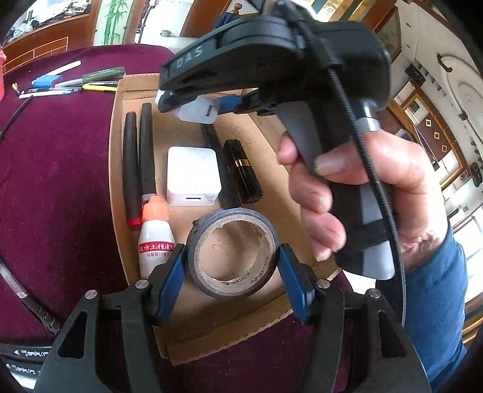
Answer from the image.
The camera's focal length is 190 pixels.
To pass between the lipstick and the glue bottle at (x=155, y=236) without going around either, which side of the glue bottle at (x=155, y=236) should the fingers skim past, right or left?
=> right
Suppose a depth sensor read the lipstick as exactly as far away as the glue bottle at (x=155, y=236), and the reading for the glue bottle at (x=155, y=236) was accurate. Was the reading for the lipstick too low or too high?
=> too low
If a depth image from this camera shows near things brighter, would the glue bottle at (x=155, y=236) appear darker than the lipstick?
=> no
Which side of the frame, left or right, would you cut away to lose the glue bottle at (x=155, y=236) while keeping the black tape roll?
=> left
